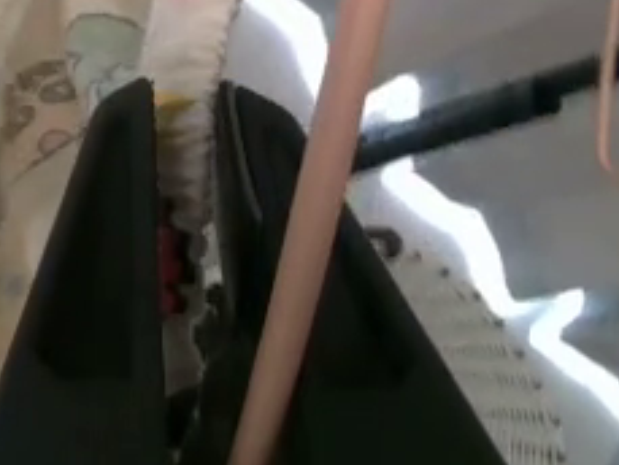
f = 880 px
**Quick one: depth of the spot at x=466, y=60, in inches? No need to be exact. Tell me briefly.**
The camera is separated from the spot at x=466, y=60 by 48 in.

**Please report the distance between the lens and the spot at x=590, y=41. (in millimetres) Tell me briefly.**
The spot at x=590, y=41 sits 1096 mm from the camera.

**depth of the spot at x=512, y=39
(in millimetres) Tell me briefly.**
The z-distance from the camera to the spot at x=512, y=39 is 1163 mm.

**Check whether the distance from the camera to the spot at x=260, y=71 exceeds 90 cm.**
Yes.

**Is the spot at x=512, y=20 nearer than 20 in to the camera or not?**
No.

